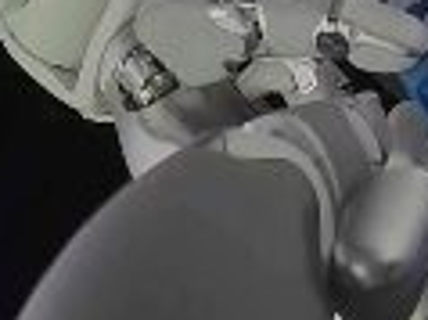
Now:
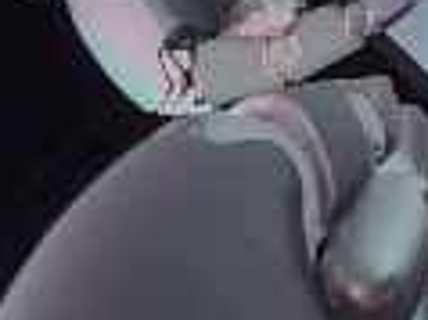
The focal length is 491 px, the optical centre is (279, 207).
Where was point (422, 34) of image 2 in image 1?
out of view
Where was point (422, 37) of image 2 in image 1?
out of view
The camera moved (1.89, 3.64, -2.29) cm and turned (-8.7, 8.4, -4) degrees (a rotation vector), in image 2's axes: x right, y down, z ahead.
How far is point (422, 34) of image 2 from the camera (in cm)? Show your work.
Match in image 1: out of view, so can't triangulate
Estimated depth: about 36.5 cm
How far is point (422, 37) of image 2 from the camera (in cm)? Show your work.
Match in image 1: out of view, so can't triangulate
Estimated depth: about 36.7 cm
